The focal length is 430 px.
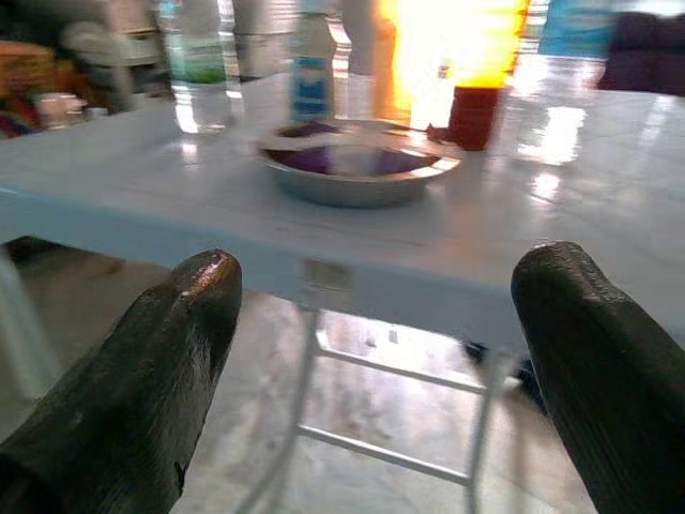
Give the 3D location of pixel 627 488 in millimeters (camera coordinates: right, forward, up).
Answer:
(42, 64, -35)

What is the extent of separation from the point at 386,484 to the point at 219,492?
350mm

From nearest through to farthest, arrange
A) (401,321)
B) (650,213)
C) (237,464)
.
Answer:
(401,321) < (650,213) < (237,464)

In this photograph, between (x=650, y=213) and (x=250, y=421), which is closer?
(x=650, y=213)

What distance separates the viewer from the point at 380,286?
24.7cm

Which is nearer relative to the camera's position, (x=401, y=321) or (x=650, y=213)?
(x=401, y=321)

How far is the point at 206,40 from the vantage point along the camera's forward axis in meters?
0.432

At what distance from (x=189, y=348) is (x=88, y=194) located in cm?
32.0

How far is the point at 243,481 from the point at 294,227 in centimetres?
83.1

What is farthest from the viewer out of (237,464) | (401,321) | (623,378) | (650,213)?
(237,464)

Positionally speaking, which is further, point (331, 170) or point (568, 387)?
point (331, 170)

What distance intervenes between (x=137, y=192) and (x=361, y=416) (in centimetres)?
87.6

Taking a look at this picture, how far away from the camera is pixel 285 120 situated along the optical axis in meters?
0.552

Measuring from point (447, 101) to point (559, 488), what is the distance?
890 millimetres

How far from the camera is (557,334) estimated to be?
0.264 feet

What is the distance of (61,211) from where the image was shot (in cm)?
31.8

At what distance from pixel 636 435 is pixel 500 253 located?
21.0 cm

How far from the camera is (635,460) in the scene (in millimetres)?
62

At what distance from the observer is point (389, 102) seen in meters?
0.446

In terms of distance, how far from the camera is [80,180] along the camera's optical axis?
361 mm

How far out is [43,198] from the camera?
1.065 feet

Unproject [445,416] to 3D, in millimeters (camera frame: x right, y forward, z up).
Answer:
(258, 1070, -402)

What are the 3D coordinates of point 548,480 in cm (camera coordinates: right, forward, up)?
(45.2, 94.4, -49.6)
